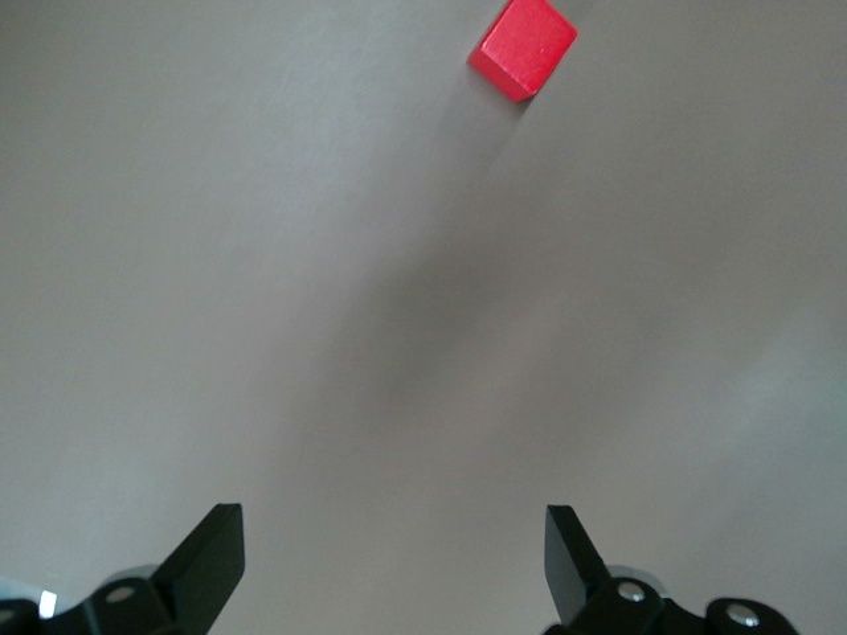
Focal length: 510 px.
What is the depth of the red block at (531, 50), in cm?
32.9
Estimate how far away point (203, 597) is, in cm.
12.4
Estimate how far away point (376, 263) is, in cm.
40.4
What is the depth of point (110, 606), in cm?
10.0
